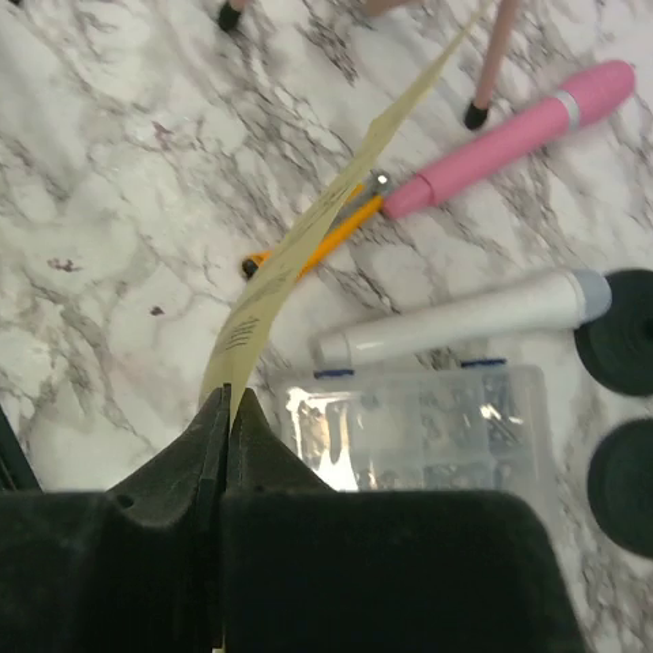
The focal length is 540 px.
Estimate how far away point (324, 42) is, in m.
0.460
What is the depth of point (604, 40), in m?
0.482
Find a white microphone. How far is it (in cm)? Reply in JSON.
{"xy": [559, 298], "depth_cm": 40.8}
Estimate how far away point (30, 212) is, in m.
0.427
